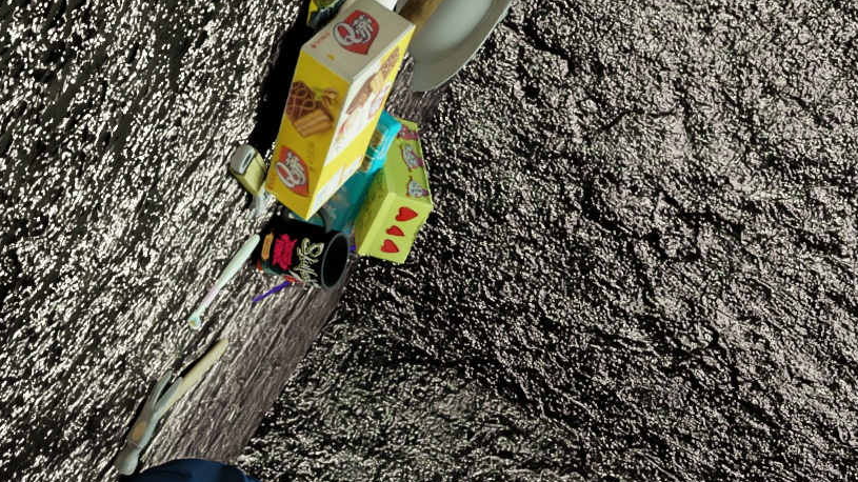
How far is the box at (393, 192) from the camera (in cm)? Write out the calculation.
Edge pixels: (416, 123), (359, 255)
Real size parallel to the image plane ≈ 21.3 cm
Apparent size = √((416 − 359)² + (255 − 123)²) = 144 px
Focal length ≈ 970 px
Depth = focal length × real size / apparent size = 970 × 21.3 / 144 = 143.5 cm
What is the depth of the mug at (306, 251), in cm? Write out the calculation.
Edge pixels: (259, 234), (348, 263)
Real size parallel to the image plane ≈ 12.9 cm
Apparent size = √((348 − 259)² + (263 − 234)²) = 94 px
Depth = focal length × real size / apparent size = 970 × 12.9 / 94 = 133.1 cm
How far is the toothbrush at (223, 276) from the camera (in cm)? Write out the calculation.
Edge pixels: (255, 234), (190, 328)
Real size parallel to the image plane ≈ 14.0 cm
Apparent size = √((255 − 190)² + (328 − 234)²) = 114 px
Depth = focal length × real size / apparent size = 970 × 14.0 / 114 = 119.1 cm
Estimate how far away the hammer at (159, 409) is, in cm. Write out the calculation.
Edge pixels: (221, 338), (119, 474)
Real size parallel to the image plane ≈ 22.9 cm
Apparent size = √((221 − 119)² + (474 − 338)²) = 170 px
Depth = focal length × real size / apparent size = 970 × 22.9 / 170 = 130.7 cm
